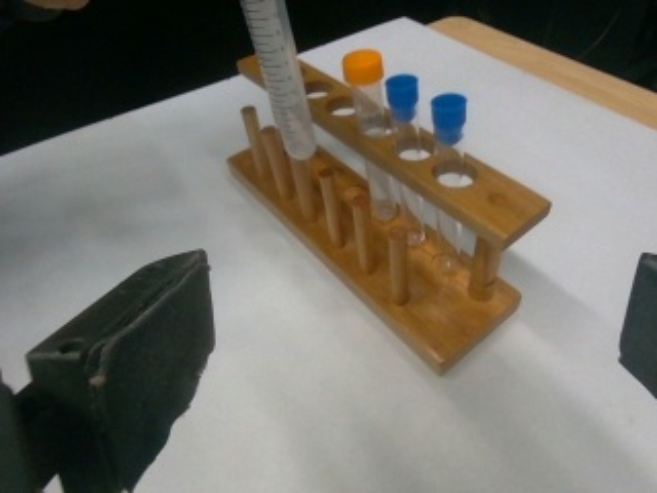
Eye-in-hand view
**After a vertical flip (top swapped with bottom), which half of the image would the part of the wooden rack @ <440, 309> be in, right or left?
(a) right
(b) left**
(a)

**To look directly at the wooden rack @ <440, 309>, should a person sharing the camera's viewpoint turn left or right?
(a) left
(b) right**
(b)

